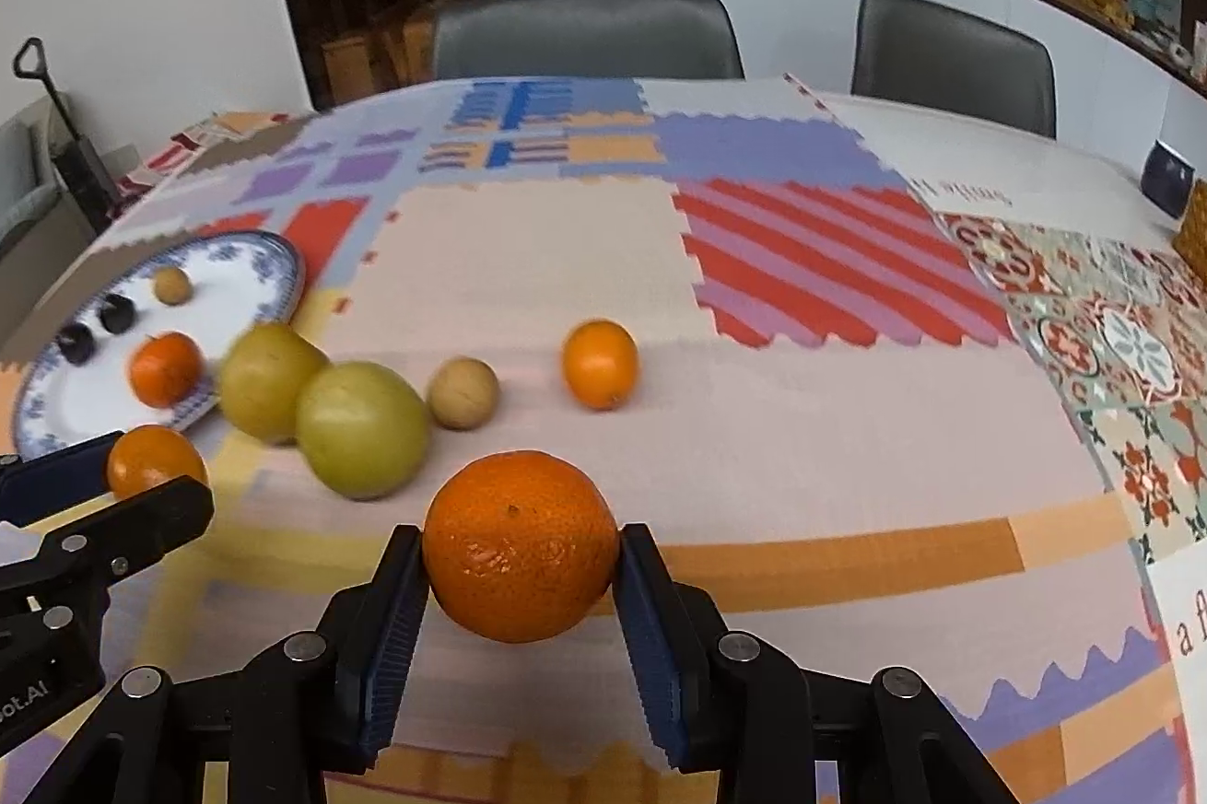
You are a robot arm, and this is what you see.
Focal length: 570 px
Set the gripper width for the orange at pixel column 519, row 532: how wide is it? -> about 0.038 m
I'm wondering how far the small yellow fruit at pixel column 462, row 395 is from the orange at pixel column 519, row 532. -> about 0.113 m
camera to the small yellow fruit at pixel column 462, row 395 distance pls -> about 0.211 m
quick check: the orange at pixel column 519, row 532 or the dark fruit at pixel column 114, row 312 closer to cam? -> the orange
